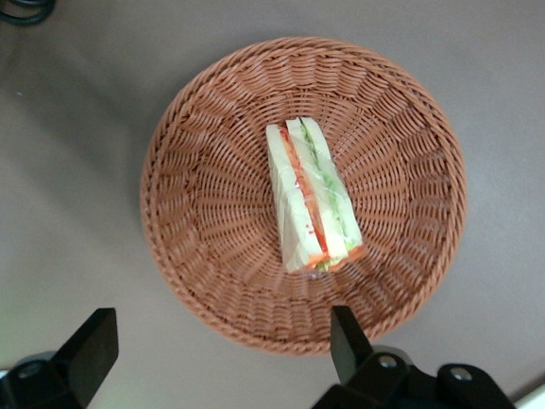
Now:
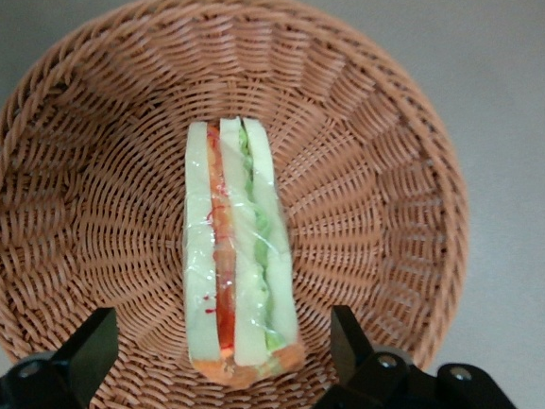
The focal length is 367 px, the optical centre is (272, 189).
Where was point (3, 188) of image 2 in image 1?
[158, 185]
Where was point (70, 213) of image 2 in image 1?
[191, 198]
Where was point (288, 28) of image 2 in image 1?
[326, 57]
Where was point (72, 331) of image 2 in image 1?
[205, 275]
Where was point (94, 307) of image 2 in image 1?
[214, 261]
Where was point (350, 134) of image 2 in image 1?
[375, 117]
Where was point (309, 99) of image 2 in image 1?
[343, 97]
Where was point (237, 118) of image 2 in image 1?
[297, 118]
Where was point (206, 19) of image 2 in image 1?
[273, 59]
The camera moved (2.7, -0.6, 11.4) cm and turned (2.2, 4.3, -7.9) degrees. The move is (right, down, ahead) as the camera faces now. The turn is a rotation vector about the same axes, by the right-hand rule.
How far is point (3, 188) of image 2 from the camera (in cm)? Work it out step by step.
In image 1: (158, 185)
Lens distortion: small
Without the rotation = (158, 185) rotated by (-2.2, -4.3, 7.9) degrees = (128, 181)
Parallax in x = 128 - 3 = 125 px
Pixels from centre = 128 - 272 = -144 px
Depth = (focal length · move right - pixels from centre · move ahead) / parallax = (367 · 2.7 - (-144) · 11.4) / 125 = (990.9 - (-1641.6)) / 125 = 2632.5 / 125 = 21.1 cm
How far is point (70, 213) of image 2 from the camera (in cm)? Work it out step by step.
In image 1: (191, 198)
Lens distortion: small
Without the rotation = (191, 198) rotated by (-2.2, -4.3, 7.9) degrees = (160, 199)
Parallax in x = 160 - 70 = 90 px
Pixels from centre = 160 - 272 = -112 px
Depth = (focal length · move right - pixels from centre · move ahead) / parallax = (367 · 2.7 - (-112) · 11.4) / 90 = (990.9 - (-1276.8)) / 90 = 2267.7 / 90 = 25.2 cm
